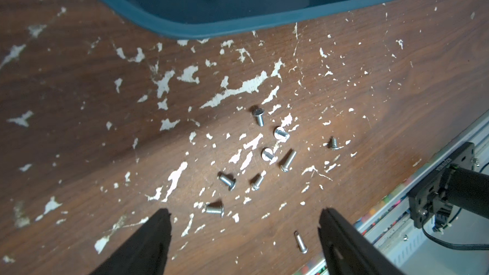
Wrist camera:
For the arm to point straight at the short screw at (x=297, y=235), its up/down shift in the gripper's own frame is 12.7 centimeters down.
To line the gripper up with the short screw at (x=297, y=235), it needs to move 6.2 centimeters to the right.
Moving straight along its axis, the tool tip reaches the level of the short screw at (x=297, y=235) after 6.9 centimeters.
